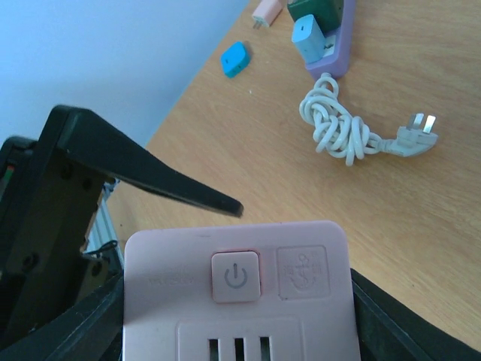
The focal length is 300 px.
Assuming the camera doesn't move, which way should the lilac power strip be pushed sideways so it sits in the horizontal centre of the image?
Left
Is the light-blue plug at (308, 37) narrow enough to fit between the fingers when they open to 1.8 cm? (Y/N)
N
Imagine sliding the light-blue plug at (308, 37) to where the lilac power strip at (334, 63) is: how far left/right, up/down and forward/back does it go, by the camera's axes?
Right: 3.9 cm; down: 2.6 cm; forward: 1.9 cm
